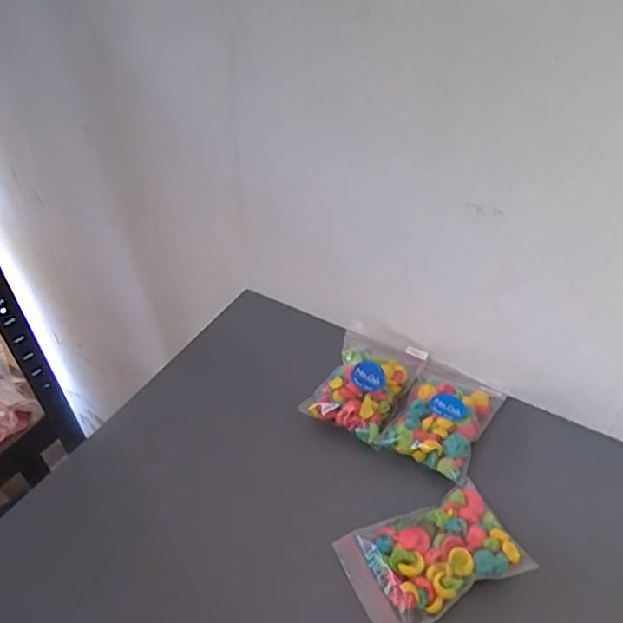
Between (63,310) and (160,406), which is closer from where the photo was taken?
(160,406)

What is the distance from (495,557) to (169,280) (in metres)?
0.666

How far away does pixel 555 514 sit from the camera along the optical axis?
0.407m

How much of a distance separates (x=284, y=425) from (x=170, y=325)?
554mm

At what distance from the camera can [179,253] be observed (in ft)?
2.729

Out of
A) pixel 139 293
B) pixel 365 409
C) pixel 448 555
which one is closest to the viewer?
pixel 448 555

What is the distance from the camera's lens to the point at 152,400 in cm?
49.9

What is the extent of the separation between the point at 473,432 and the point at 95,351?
81.3cm

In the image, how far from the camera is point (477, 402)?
1.535 ft

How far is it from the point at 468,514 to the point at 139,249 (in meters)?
0.619

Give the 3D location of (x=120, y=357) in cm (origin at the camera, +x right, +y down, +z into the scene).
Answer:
(-36.4, 8.7, 105.5)

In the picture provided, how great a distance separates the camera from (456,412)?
1.481 feet

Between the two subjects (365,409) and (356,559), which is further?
(365,409)

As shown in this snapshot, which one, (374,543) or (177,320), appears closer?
(374,543)

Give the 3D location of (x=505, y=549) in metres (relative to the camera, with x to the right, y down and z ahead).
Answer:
(0.129, 0.159, 0.369)

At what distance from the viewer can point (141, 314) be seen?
0.960m

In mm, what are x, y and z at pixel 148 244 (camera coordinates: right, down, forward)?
(-238, -99, 811)

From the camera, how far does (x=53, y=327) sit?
1020 millimetres

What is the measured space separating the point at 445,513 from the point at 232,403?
0.202m

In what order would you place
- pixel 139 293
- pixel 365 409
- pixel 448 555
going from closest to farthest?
pixel 448 555 < pixel 365 409 < pixel 139 293

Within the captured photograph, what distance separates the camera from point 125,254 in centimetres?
83.4

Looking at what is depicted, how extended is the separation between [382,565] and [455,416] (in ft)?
0.430

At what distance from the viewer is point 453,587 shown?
1.172 ft
